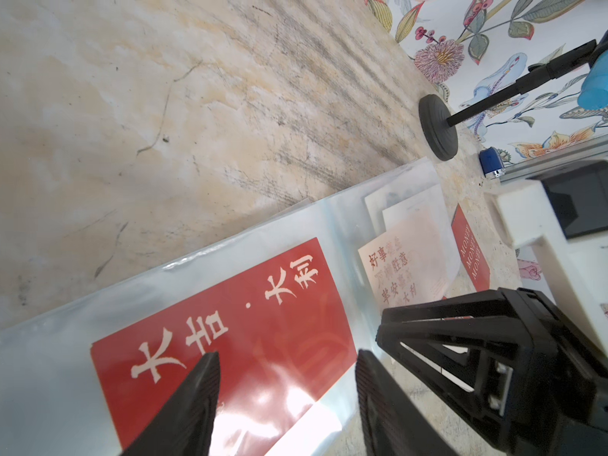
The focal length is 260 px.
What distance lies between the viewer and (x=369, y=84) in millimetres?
339

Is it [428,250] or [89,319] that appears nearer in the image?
[89,319]

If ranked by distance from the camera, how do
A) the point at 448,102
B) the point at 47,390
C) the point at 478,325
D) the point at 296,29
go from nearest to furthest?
the point at 47,390
the point at 478,325
the point at 296,29
the point at 448,102

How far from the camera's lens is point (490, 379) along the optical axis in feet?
0.480

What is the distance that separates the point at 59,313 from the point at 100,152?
0.242 ft

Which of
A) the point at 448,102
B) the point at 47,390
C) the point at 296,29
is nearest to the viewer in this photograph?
the point at 47,390

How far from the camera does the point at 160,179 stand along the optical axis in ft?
0.468

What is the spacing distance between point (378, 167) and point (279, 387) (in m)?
0.245

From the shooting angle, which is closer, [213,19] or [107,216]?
[107,216]

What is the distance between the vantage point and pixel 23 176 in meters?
0.105

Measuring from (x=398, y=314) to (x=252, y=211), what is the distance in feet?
0.419

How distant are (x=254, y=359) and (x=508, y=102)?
2.224 ft

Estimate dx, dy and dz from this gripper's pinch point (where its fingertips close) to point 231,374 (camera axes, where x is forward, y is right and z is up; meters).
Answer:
(0.040, -0.034, -0.025)

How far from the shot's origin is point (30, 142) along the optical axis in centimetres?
10.8

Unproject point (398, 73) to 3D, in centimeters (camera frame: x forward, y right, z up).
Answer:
(41.2, 15.0, 23.1)

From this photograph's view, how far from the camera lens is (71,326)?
0.107m

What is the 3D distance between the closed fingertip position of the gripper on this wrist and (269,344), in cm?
6.1

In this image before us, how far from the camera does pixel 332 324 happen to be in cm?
18.5

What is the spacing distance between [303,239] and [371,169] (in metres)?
0.153

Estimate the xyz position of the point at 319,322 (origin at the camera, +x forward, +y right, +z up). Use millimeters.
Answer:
(178, 10, -61)

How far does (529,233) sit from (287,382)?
145mm

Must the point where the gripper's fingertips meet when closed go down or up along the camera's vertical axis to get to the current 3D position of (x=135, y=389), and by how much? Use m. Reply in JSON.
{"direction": "down", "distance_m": 0.019}

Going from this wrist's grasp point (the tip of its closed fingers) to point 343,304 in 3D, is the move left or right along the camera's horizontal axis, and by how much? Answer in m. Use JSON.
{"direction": "right", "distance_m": 0.034}

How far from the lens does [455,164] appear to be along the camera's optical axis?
503mm

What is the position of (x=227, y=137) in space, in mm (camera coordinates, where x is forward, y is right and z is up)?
(178, -55, 60)

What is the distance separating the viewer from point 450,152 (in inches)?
17.55
